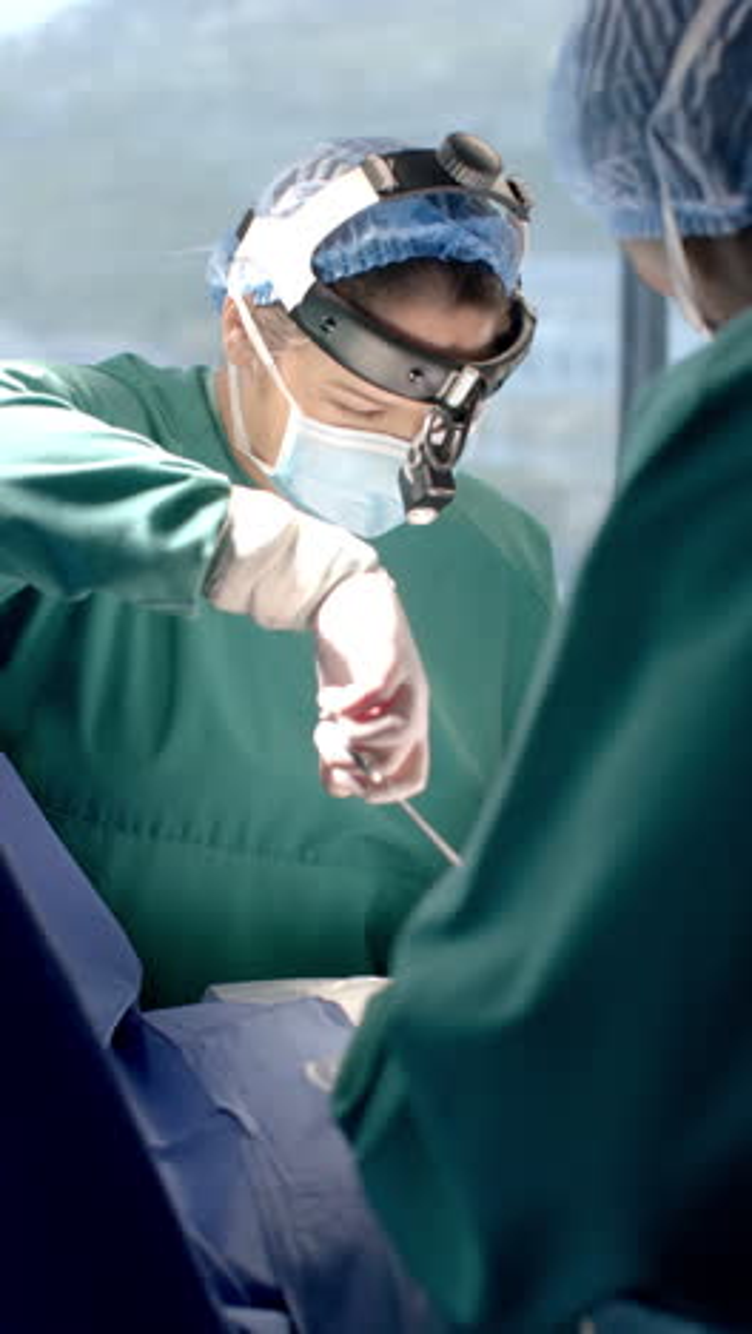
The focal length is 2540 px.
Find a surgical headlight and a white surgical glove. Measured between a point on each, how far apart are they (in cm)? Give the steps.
Surgical headlight: pixel (371, 337), depth ≈ 176.0 cm
White surgical glove: pixel (346, 637), depth ≈ 153.4 cm
Gap across the image ≈ 21.1 cm
Depth gap = 176.0 - 153.4 = 22.6 cm
Total distance = √(gap across the image² + depth gap²) = √(21.1² + 22.6²) = 30.9 cm
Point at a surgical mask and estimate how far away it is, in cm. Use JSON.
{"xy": [326, 457], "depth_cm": 184.3}
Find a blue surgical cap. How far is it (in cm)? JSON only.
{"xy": [380, 226], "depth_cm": 175.6}
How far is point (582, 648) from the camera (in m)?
1.159
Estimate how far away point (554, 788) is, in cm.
116.3
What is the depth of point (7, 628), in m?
1.831
